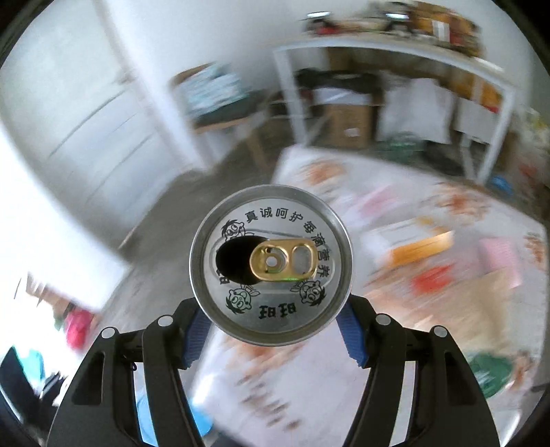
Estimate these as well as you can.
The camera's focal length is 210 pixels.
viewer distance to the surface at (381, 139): 116.9 cm
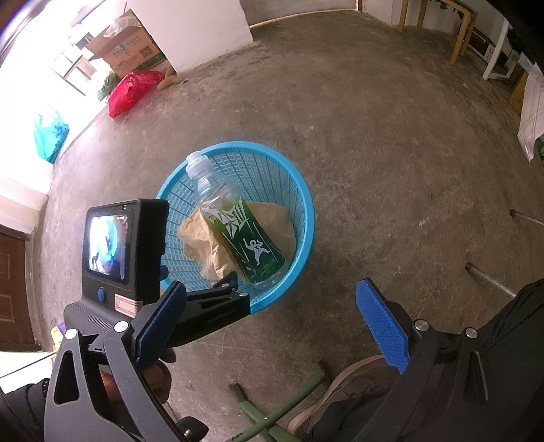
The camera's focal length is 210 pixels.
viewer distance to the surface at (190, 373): 42.5 cm
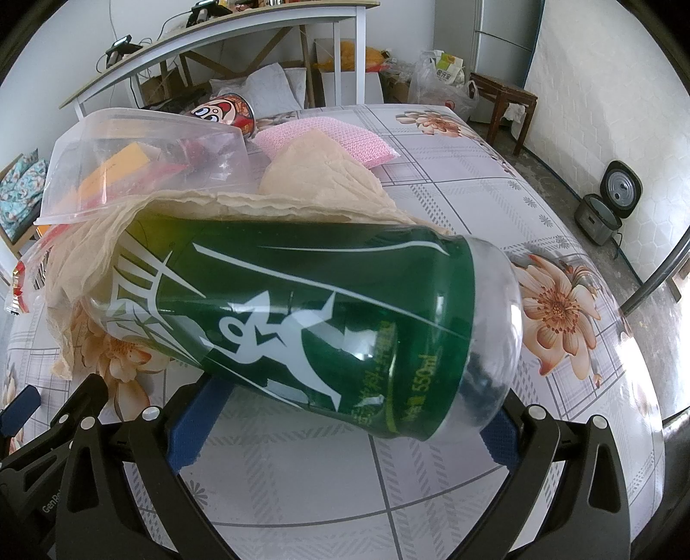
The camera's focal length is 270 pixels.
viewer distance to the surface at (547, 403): 9.9 cm
